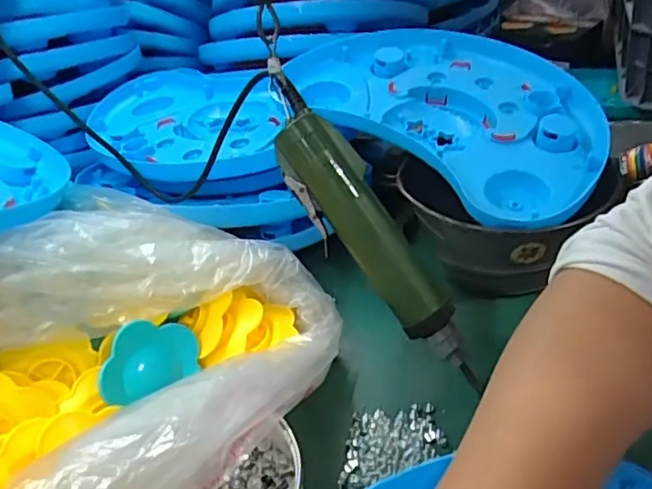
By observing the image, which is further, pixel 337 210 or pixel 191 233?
pixel 191 233

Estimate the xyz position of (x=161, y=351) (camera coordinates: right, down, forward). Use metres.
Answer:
(-0.124, 0.081, 0.451)

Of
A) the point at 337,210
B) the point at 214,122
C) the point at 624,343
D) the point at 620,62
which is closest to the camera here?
the point at 624,343

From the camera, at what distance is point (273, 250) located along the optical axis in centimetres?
51.1

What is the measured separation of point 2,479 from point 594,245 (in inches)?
14.49

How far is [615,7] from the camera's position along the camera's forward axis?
2.805 ft

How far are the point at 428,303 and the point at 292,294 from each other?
0.401ft

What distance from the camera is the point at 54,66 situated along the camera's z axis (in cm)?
69.5

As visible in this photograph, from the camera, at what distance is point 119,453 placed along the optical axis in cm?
31.3

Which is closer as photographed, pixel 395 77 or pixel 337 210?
pixel 337 210

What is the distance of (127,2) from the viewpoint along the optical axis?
74.8cm

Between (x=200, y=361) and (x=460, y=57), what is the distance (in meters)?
0.406

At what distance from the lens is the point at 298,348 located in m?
0.446

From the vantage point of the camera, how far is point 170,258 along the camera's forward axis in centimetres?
47.4

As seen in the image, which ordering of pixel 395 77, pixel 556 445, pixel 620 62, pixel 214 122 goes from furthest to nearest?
pixel 620 62, pixel 214 122, pixel 395 77, pixel 556 445

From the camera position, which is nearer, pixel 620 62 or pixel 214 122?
pixel 214 122

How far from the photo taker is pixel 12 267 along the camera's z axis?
408mm

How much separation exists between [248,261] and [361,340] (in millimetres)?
125

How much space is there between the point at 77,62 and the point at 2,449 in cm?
49.3

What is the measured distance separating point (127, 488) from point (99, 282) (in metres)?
0.180

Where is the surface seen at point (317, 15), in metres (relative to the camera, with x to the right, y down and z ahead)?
(-0.010, -0.273, 0.706)

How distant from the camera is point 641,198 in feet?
1.037

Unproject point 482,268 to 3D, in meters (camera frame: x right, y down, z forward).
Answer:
(0.138, 0.021, 0.517)
